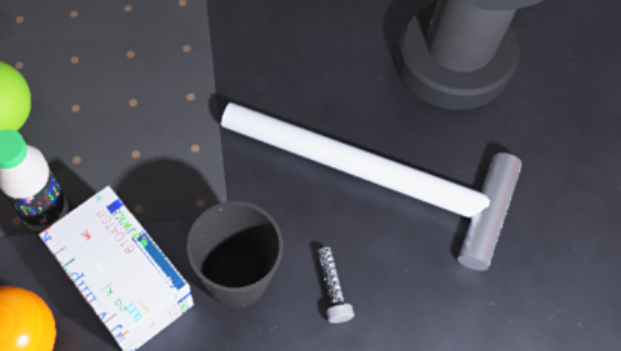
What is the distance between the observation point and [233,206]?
2.200 ft

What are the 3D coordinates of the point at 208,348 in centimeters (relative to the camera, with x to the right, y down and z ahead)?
(-9.1, 15.4, 70.4)

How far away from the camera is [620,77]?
851mm

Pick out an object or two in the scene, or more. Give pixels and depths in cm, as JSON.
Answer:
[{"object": "bolt", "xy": [334, 291], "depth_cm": 71.8}, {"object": "bottle", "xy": [25, 179], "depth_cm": 64.9}]

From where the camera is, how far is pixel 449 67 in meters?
0.800

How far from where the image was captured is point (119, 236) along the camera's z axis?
0.676 m

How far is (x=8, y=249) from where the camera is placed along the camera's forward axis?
0.729 m

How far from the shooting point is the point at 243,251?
2.416 ft

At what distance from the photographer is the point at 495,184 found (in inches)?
30.03

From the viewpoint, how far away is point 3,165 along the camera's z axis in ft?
2.049

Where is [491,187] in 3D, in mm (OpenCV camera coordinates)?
(163, 11, 763)
